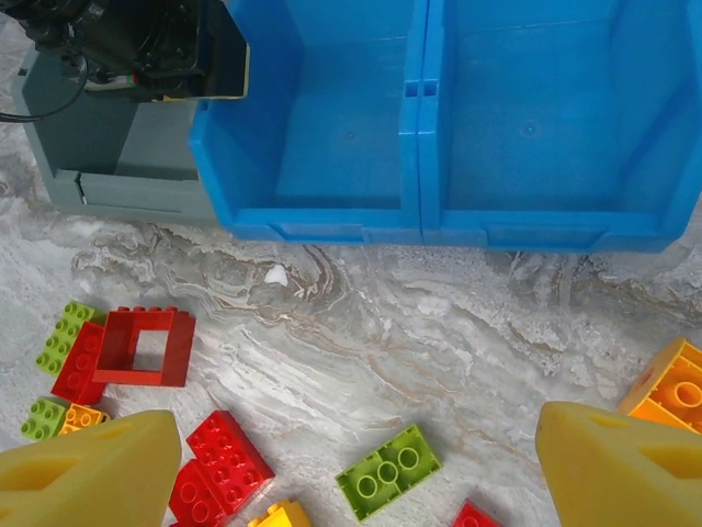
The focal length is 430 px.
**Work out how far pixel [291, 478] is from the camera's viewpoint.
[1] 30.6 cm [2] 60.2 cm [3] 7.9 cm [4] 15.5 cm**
1

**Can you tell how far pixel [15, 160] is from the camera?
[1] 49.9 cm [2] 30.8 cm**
1

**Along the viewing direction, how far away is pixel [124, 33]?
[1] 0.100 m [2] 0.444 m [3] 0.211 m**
3

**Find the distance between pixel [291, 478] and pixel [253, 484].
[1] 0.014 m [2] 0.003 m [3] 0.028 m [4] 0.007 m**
3

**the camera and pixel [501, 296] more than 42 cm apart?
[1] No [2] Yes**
1

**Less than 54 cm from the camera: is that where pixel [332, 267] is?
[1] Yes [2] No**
1

